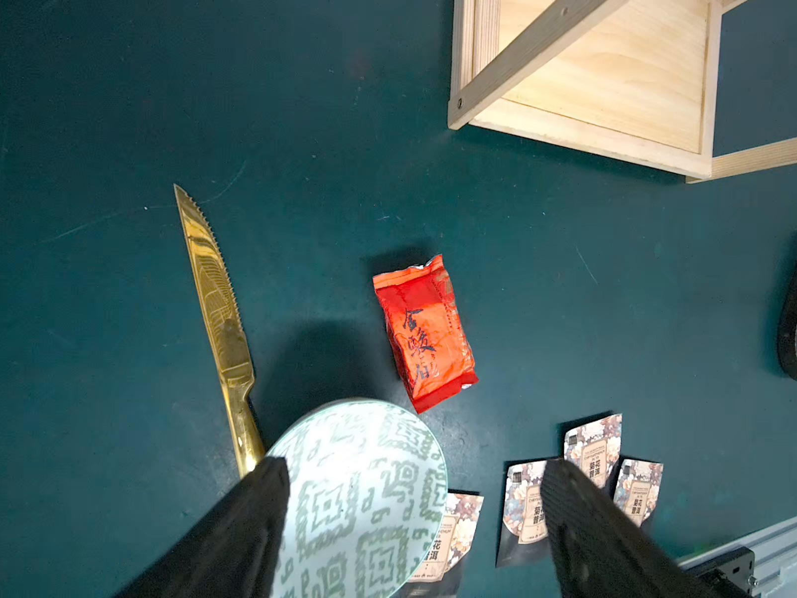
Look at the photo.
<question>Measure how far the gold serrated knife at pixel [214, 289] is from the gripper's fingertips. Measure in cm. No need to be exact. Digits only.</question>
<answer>17</answer>
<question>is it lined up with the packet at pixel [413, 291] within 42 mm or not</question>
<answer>Yes</answer>
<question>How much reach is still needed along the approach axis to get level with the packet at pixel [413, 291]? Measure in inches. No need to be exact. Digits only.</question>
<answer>6</answer>
